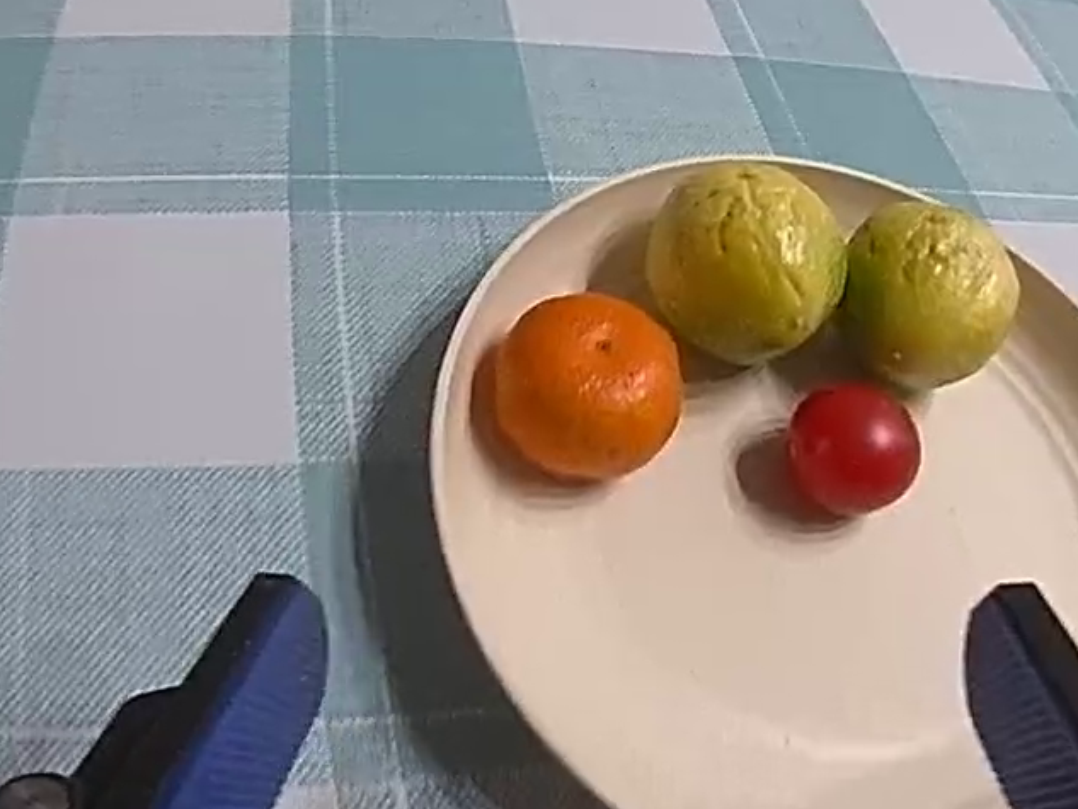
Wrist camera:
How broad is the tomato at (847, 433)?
3.0 centimeters.
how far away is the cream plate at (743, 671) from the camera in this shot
21.5 centimeters.
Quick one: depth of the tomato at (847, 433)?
23.2 centimeters.
